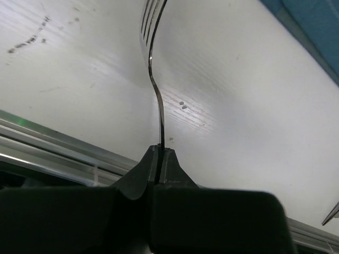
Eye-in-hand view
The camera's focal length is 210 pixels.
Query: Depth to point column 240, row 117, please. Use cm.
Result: about 20 centimeters
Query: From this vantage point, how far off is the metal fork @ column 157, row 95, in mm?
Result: about 177 millimeters
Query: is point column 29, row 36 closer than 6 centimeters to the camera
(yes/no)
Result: no
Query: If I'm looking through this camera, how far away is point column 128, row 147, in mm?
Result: about 211 millimeters
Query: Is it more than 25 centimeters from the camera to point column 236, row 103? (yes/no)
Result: no
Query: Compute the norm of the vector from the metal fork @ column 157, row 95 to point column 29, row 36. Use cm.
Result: about 10 centimeters
